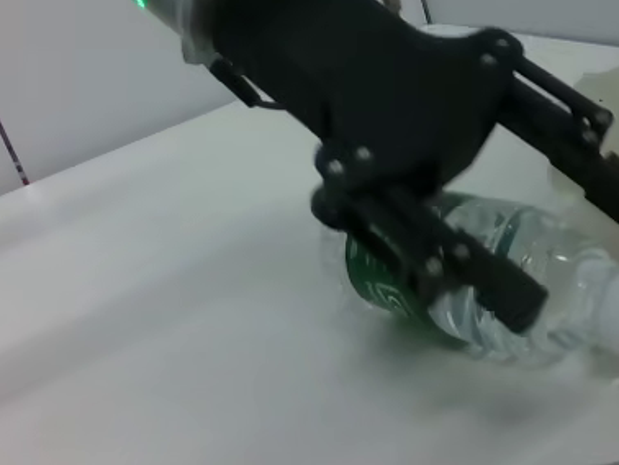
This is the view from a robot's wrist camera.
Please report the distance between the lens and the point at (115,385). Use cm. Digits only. 48.7
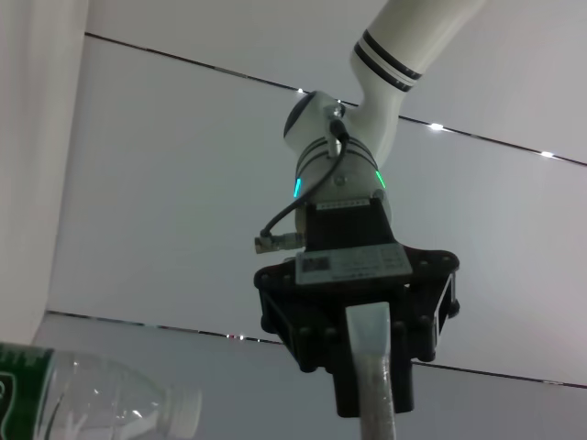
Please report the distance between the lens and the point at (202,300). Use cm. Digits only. 85.7
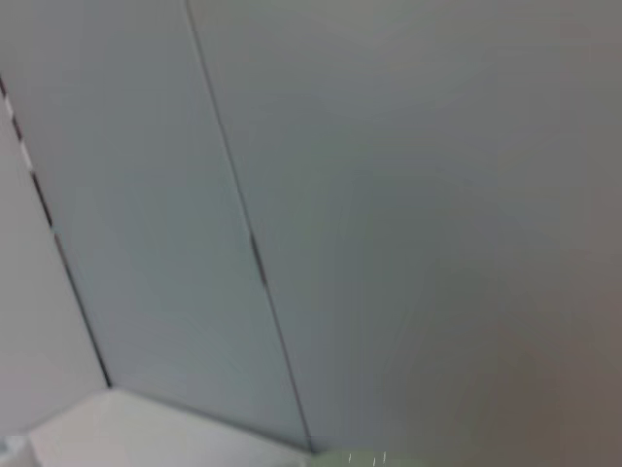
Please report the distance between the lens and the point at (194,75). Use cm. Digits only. 48.9
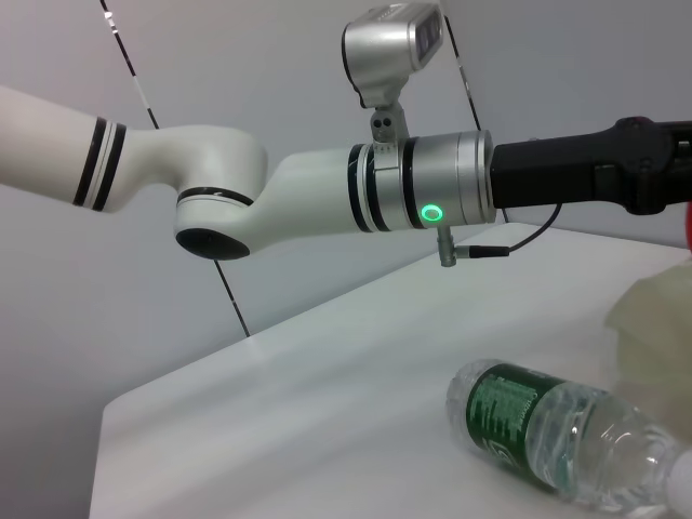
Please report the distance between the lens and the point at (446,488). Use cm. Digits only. 42.2
